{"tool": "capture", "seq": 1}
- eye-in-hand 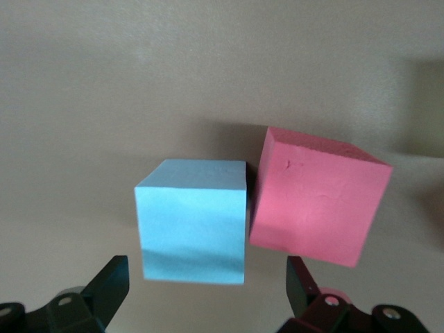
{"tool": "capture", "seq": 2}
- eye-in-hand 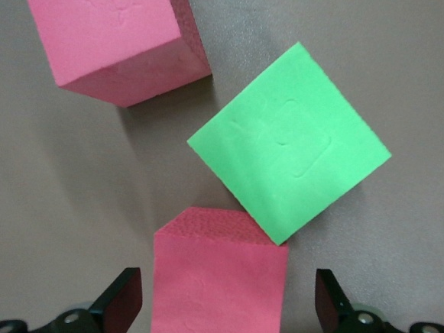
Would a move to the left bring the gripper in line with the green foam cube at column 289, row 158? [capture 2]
No
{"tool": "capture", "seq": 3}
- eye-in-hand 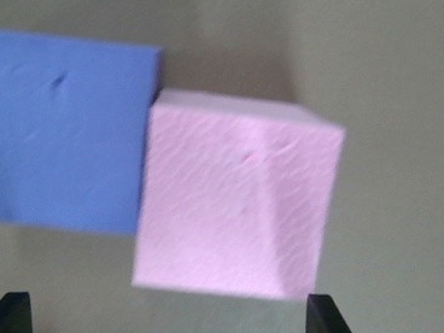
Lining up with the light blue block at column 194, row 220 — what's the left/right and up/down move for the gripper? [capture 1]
0.6 cm left / 3.5 cm up
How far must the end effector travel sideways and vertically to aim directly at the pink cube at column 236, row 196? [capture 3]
2.2 cm right / 4.7 cm up
